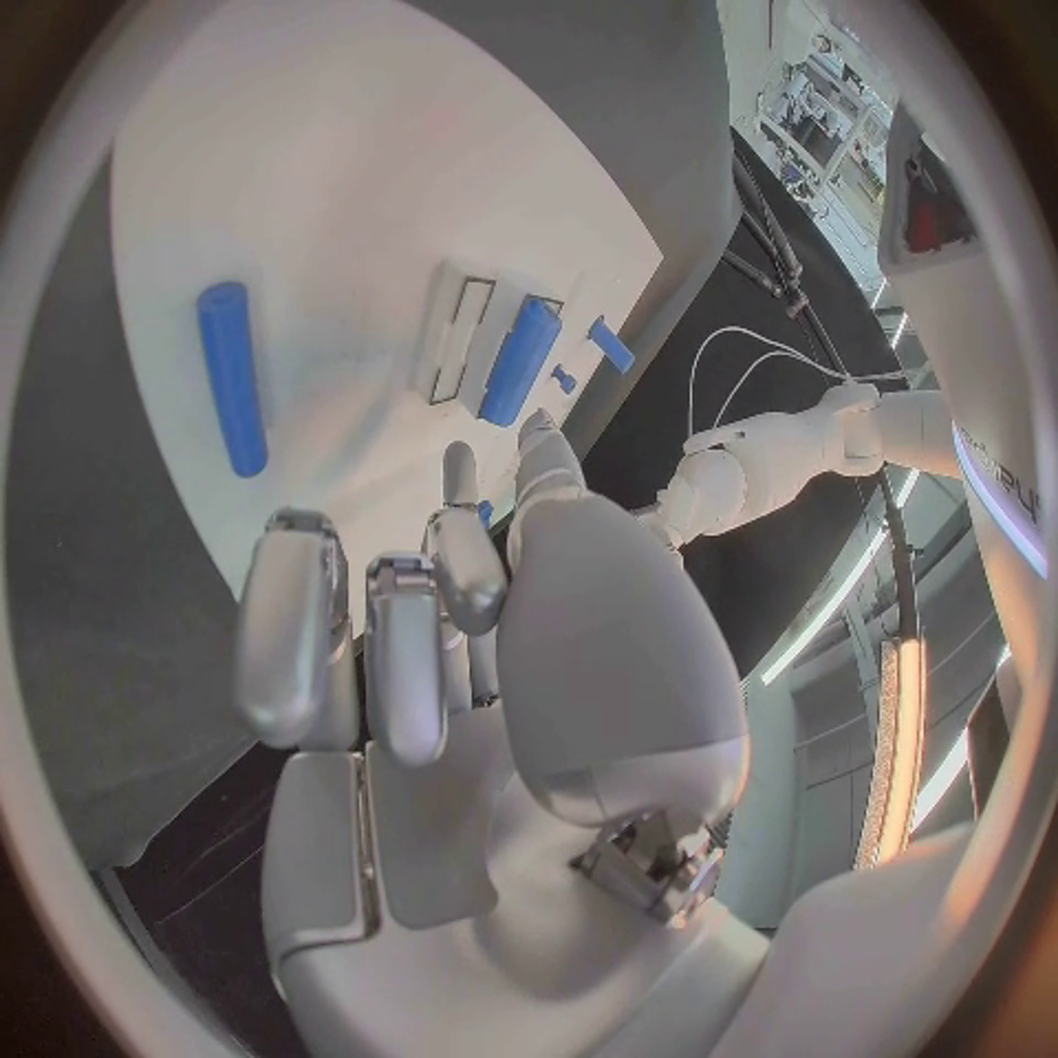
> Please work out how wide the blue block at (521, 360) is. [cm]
roughly 2.5 cm
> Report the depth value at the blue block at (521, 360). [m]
Close to 0.152 m.
